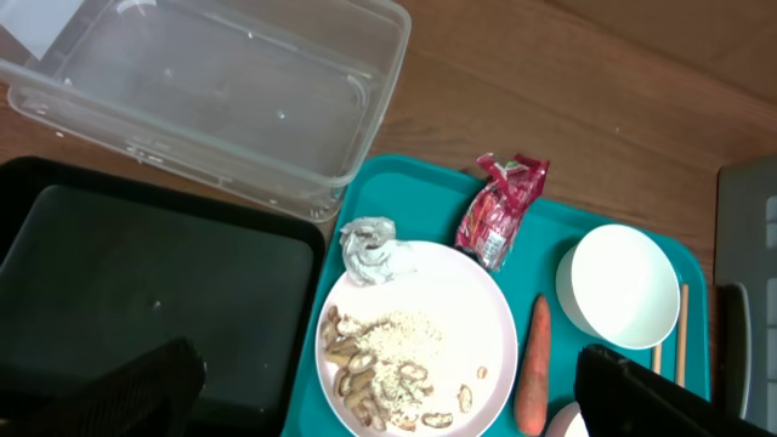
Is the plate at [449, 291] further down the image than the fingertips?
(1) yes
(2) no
(2) no
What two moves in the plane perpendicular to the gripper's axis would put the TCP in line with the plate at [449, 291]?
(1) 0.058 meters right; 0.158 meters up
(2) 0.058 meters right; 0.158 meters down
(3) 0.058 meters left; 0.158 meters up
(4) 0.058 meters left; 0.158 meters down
(2) 0.058 meters right; 0.158 meters down
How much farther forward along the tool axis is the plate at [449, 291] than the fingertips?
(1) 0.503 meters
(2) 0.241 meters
(2) 0.241 meters
